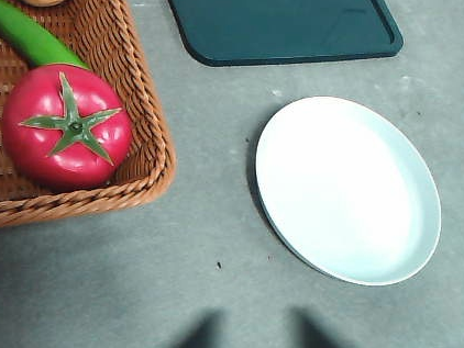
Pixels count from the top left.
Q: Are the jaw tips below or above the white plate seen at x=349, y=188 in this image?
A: In the image, the jaw tips are below the white plate seen at x=349, y=188.
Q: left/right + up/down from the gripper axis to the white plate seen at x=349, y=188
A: The gripper should go 8.3 cm to the right and 7.9 cm down.
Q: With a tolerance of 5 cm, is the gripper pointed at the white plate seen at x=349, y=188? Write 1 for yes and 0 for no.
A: 0
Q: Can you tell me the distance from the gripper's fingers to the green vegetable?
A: 33.9 cm.
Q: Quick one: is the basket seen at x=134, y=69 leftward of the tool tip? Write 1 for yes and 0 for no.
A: 1
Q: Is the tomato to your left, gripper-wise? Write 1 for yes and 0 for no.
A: 1
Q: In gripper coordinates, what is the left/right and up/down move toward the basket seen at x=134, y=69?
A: The alignment correction needed for the basket seen at x=134, y=69 in gripper coordinates is 8.8 cm to the left and 3.5 cm up.
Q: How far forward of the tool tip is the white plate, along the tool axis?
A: 33.1 cm.
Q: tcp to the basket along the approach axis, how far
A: Still 25.8 cm.
